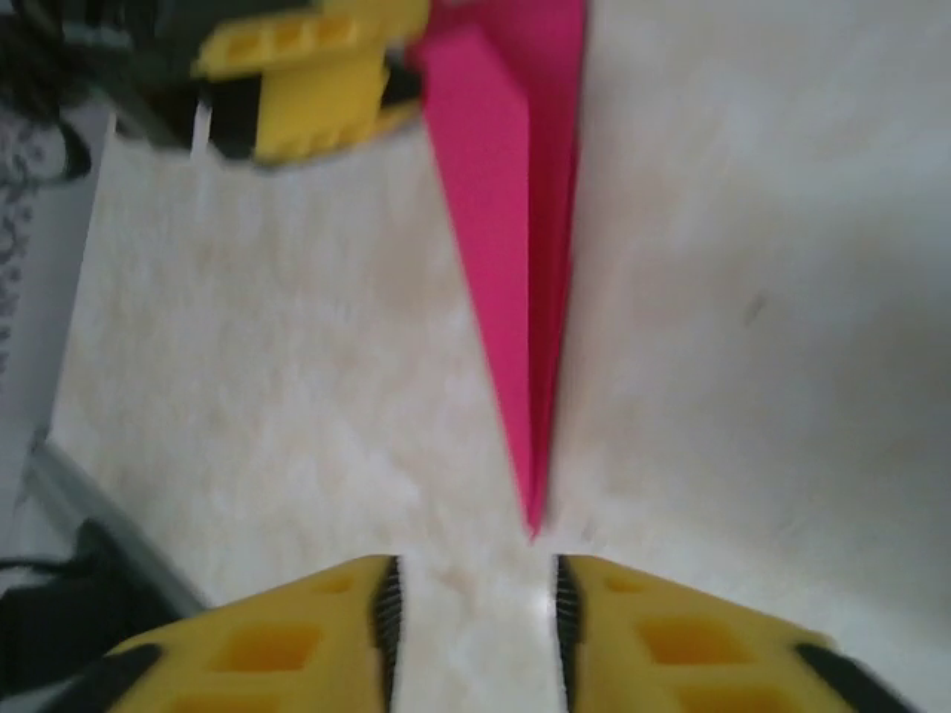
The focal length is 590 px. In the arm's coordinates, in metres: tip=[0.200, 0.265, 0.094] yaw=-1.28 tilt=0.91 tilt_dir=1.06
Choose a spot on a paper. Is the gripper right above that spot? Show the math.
Paper: at (520, 67)
Going straight down, the gripper lands at: (696, 528)
Offset right in the image ≈ -0.045 m
Offset up in the image ≈ 0.152 m
Image right, in the arm's axes = (cos(yaw), sin(yaw)) = (cos(-1.28), sin(-1.28)) = (0.287, -0.958)
Image up, in the arm's axes = (-sin(yaw), cos(yaw)) = (0.958, 0.287)
Move = offset right × image right + offset up × image up = -0.045 × (0.287, -0.958) + 0.152 × (0.958, 0.287) = (0.133, 0.087) m
Target = tip + move = (0.200, 0.265) + (0.133, 0.087) = (0.333, 0.352) m
Length of the move = √(0.133² + 0.087²) = 0.159 m
Lined up (within 0.02 m)? 0.159 ≥ 0.02, so no
